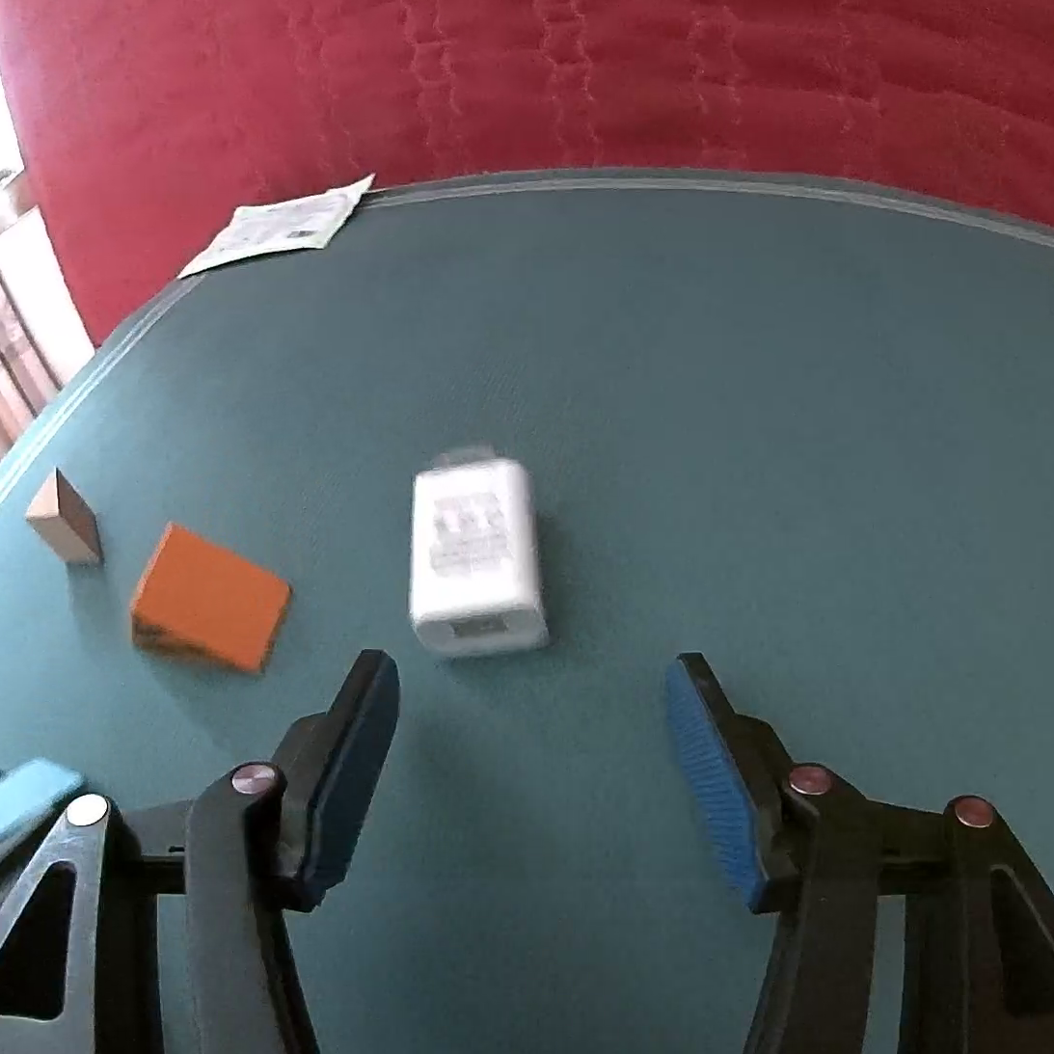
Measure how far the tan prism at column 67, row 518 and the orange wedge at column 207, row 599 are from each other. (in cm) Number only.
8.9
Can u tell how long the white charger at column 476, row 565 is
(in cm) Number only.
4.7
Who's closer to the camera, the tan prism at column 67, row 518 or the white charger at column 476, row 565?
white charger
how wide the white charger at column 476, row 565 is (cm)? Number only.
2.9
